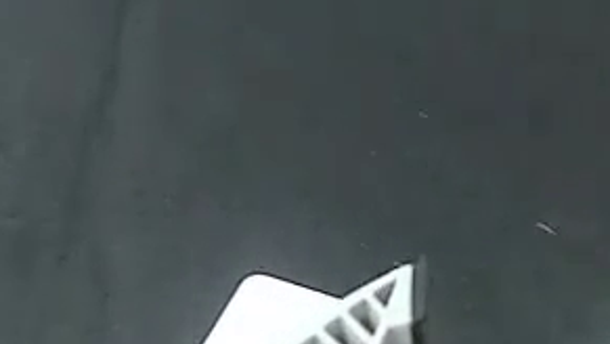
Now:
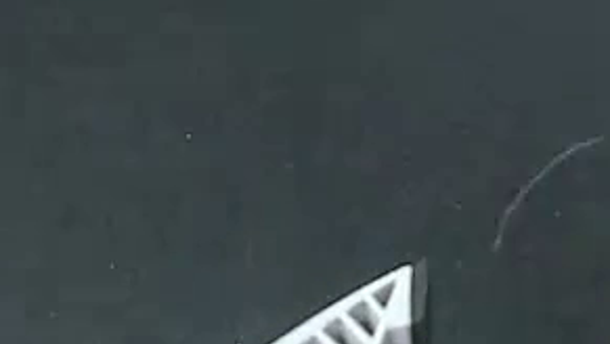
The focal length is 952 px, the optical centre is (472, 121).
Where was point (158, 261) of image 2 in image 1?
[472, 124]
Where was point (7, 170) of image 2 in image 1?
out of view
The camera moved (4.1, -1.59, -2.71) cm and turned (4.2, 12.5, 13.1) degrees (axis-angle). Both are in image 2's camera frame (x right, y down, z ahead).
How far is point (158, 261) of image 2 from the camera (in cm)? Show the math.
In image 1: (472, 124)
Lens distortion: small
Without the rotation = (472, 124) rotated by (-4.2, -12.5, -13.1) degrees = (271, 219)
Shift in x = 271 - 158 = 113 px
Pixels from centre = 271 - 472 = -201 px
Depth = (focal length * move right - pixels from centre * move ahead) / shift = (952 * 4.1 - (-201) * (-2.71)) / 113 = (3903.2 - 544.71) / 113 = 3358.49 / 113 = 29.7 cm
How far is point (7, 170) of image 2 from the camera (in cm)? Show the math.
In image 1: out of view, so can't triangulate
Estimated depth: about 32.6 cm
